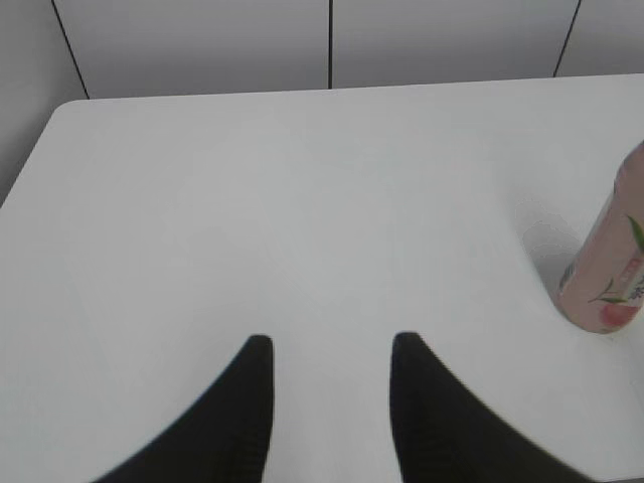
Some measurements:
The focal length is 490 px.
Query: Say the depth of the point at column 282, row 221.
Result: Roughly 50.1 cm.
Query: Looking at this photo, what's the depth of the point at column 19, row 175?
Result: 54.5 cm from the camera.
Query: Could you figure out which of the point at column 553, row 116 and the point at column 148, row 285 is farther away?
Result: The point at column 553, row 116, it's more distant.
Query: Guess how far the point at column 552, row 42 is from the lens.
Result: Close to 72.3 cm.
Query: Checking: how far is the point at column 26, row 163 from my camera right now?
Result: Roughly 55.8 cm from the viewpoint.
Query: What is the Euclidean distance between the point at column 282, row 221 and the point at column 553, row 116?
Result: It's about 38.4 cm.
